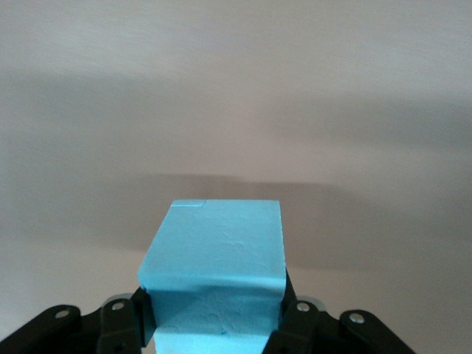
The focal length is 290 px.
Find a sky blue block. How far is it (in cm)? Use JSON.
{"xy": [212, 272], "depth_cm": 12.7}
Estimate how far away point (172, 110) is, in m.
0.212
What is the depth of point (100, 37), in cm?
19.9
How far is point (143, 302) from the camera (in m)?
0.120
